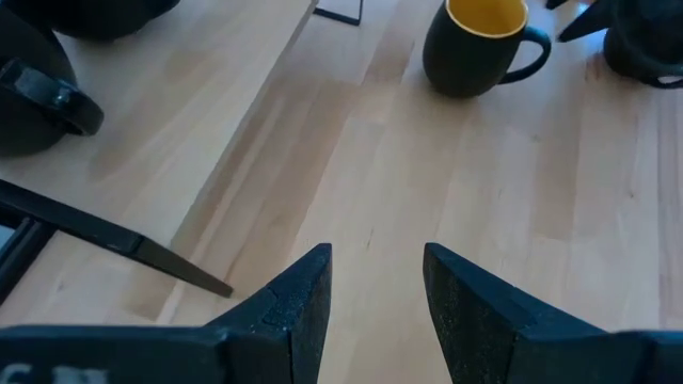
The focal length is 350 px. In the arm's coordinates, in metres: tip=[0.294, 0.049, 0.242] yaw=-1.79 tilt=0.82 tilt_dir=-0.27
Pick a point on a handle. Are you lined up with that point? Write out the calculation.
Handle: at (67, 106)
Going straight down, the gripper lands at: (343, 333)
Offset right in the picture: about -0.164 m
Offset up in the picture: about 0.100 m
Picture right, in the arm's axes = (cos(yaw), sin(yaw)) = (cos(-1.79), sin(-1.79)) = (-0.217, -0.976)
Picture up, in the arm's axes = (-sin(yaw), cos(yaw)) = (0.976, -0.217)
Move = offset right * picture right + offset up * picture up = -0.164 * (-0.217, -0.976) + 0.100 * (0.976, -0.217) = (0.133, 0.138) m
New position = tip + move = (0.294, 0.049) + (0.133, 0.138) = (0.427, 0.187) m
Length of the move = sqrt(0.133^2 + 0.138^2) = 0.192 m
Lined up (within 0.02 m)? 0.192 >= 0.02, so no
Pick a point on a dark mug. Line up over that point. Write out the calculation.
Dark mug: at (454, 60)
Going straight down, the gripper lands at: (343, 333)
Offset right in the picture: about 0.118 m
Offset up in the picture: about 0.271 m
Picture right, in the arm's axes = (cos(yaw), sin(yaw)) = (cos(-1.79), sin(-1.79)) = (-0.217, -0.976)
Picture up, in the arm's axes = (-sin(yaw), cos(yaw)) = (0.976, -0.217)
Move = offset right * picture right + offset up * picture up = 0.118 * (-0.217, -0.976) + 0.271 * (0.976, -0.217) = (0.239, -0.174) m
New position = tip + move = (0.294, 0.049) + (0.239, -0.174) = (0.533, -0.125) m
Length of the move = sqrt(0.239^2 + (-0.174)^2) = 0.296 m
Lined up already (within 0.02 m)? 0.296 >= 0.02, so no
